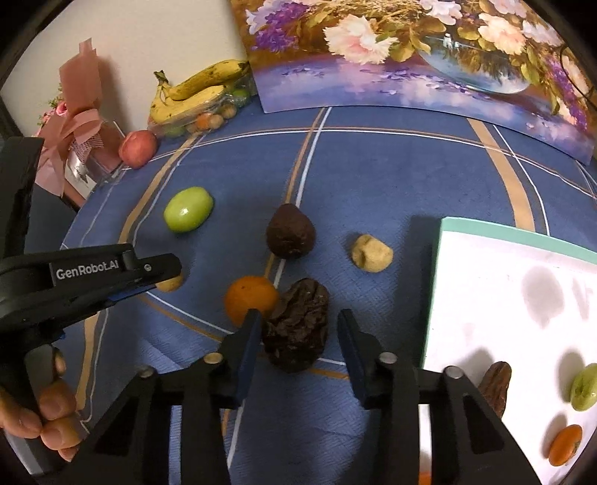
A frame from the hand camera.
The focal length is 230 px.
Tell me how wide the dark fruit at (291, 231) is. Report lengths in mm. Just the number.
35
Which is at a greater distance from the camera, the flower painting at (299, 66) or the green fruit at (189, 207)?
flower painting
